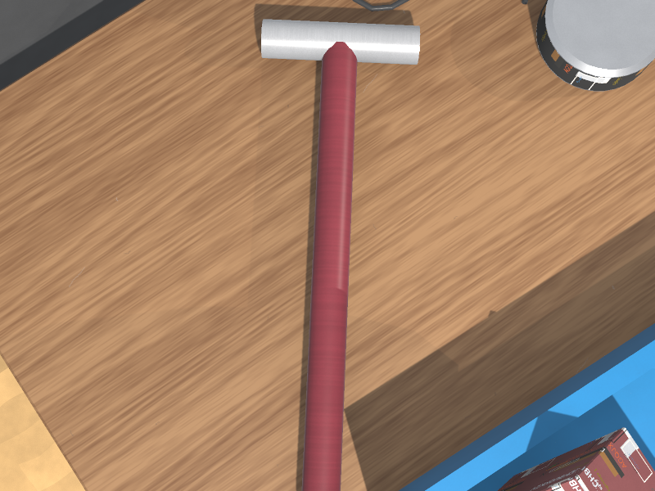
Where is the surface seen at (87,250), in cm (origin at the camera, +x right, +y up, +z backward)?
(-16.6, -0.4, -62.6)

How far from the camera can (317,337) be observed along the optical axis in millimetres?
592

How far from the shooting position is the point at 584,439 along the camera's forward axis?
1.973 feet

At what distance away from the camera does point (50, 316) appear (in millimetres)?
617

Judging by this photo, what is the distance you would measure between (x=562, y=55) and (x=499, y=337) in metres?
0.198

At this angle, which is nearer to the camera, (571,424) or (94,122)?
(571,424)

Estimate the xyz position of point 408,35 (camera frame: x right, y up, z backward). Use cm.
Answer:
(5.6, 14.6, -62.9)

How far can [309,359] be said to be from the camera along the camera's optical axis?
1.955ft

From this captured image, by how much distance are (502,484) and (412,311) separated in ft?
0.420

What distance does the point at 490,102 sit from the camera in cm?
64.8

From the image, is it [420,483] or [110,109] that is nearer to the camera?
[420,483]

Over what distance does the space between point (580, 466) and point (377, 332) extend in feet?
0.554

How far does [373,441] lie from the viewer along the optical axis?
603mm

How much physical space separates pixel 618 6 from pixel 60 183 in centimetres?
40.6

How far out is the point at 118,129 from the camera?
0.642 metres

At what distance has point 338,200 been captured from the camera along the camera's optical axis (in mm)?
608

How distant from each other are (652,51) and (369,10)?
199mm

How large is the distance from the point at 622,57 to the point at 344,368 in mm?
283

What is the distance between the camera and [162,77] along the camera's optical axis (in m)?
0.650

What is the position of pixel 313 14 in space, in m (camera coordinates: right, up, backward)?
(-0.010, 0.168, -0.660)
